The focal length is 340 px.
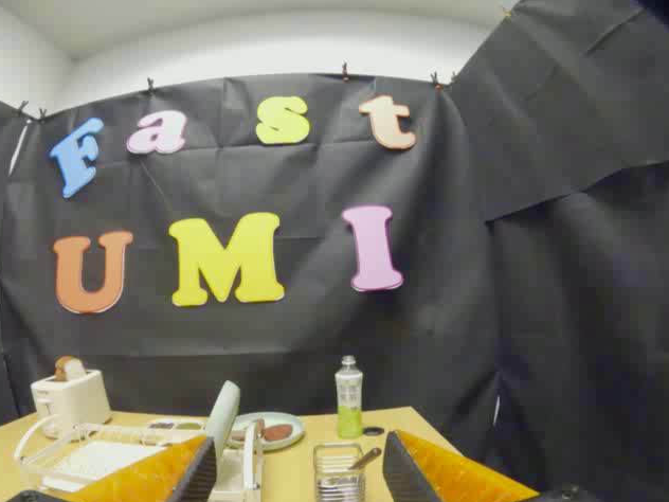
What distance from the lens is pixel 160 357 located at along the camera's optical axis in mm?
874

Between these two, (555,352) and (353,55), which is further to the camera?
(353,55)

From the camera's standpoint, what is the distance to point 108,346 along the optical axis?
0.852m

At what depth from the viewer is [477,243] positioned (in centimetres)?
109.1

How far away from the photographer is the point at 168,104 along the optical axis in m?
1.098

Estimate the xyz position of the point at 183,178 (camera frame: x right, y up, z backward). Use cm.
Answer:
(-48.6, 29.3, -103.1)

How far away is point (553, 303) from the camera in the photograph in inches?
31.15

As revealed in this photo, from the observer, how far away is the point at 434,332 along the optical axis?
1013mm

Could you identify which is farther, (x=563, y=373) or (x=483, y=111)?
(x=483, y=111)

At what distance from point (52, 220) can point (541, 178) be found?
1594 mm

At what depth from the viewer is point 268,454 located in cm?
54.3

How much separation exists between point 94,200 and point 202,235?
0.451 m

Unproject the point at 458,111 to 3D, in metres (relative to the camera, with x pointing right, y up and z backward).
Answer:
(0.511, 0.668, -1.213)

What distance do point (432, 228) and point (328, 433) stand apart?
2.578 feet

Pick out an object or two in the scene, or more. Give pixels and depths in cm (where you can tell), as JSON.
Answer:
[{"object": "white toaster", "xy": [72, 395], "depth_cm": 52.5}, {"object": "small wire basket", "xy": [339, 478]}, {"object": "white dish rack", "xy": [112, 453], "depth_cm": 44.8}, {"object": "pale green plate", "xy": [221, 414]}]

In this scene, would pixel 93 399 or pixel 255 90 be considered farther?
pixel 255 90

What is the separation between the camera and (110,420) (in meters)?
0.657

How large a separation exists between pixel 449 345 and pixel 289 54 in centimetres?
146.5
